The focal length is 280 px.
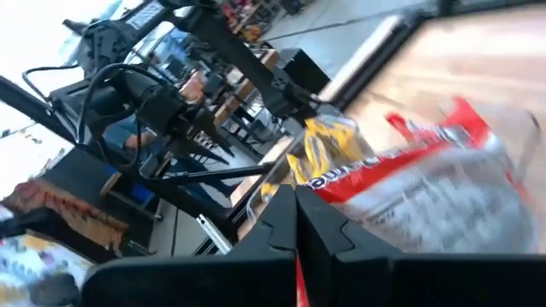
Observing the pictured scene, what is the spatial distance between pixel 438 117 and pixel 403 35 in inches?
12.97

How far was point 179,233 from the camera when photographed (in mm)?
3749

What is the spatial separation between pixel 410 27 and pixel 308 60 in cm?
189.0

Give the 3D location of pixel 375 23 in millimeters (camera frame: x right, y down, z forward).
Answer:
(1094, -1378, 2902)

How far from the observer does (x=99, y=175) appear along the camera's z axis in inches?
184.20

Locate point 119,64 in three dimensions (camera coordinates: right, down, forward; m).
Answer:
(-0.216, -0.128, 0.393)

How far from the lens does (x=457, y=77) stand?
19.24 inches

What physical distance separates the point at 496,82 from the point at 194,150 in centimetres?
46.9

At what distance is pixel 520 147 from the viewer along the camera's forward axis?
0.34m

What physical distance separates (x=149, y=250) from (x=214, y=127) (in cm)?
433.9

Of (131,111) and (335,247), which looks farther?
(131,111)

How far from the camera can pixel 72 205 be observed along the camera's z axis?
3.95 meters

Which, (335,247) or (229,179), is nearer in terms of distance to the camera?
(335,247)

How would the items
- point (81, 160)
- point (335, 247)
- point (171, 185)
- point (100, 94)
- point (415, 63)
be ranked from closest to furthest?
1. point (335, 247)
2. point (100, 94)
3. point (415, 63)
4. point (171, 185)
5. point (81, 160)

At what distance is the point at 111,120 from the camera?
379 millimetres

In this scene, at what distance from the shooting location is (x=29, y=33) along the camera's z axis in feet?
10.31

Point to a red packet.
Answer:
[426, 162]

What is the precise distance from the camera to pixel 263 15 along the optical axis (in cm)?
534.6
